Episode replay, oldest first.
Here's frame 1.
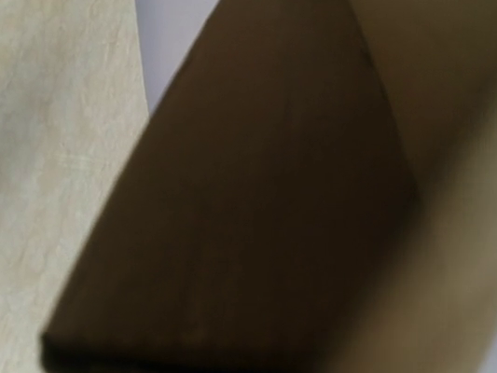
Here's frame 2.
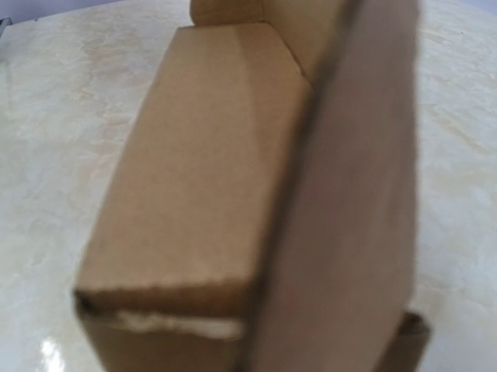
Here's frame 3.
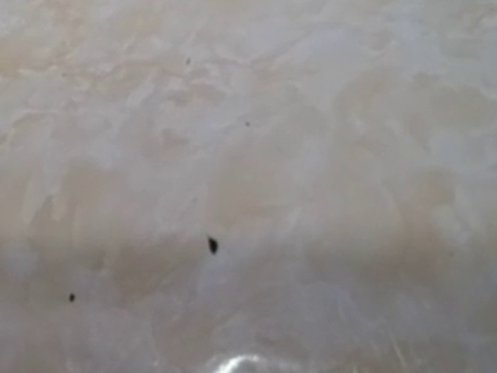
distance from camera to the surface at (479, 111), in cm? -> 23.5 centimetres
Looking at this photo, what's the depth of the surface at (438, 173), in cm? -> 22.9 centimetres
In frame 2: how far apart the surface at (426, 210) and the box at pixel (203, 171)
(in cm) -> 18.1 centimetres
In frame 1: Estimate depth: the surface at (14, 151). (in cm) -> 43.0 centimetres
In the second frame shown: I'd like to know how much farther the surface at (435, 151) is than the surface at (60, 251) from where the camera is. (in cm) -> 6.0 centimetres
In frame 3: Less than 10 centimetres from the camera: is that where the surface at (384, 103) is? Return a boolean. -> False
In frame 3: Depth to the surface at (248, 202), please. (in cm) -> 24.0 centimetres
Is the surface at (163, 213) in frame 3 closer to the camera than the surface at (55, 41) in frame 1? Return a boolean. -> True
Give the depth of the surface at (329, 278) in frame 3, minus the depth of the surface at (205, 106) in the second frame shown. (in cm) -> 12.3 centimetres
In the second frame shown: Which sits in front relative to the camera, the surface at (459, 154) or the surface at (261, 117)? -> The surface at (261, 117)
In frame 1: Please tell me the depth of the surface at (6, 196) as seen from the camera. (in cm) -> 42.9 centimetres
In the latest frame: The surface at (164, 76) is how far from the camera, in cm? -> 27.3 centimetres
